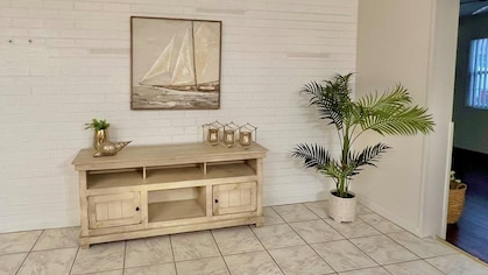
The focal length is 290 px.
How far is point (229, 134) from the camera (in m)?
2.881
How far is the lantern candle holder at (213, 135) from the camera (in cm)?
293.8
